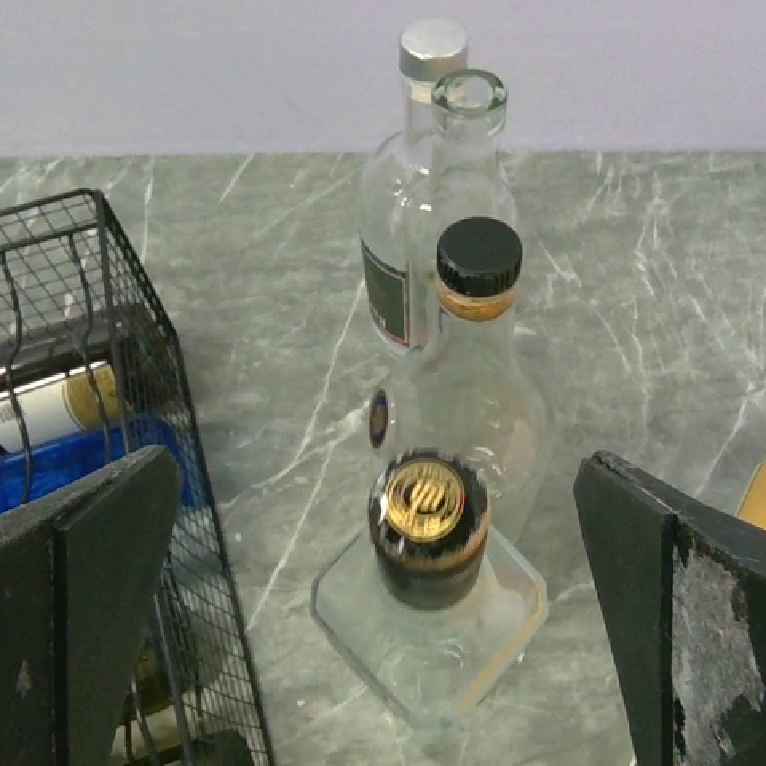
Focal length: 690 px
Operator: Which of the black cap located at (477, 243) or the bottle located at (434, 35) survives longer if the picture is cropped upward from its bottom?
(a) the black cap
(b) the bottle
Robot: b
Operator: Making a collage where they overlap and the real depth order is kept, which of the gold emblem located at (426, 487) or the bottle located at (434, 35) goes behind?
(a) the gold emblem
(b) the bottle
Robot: b
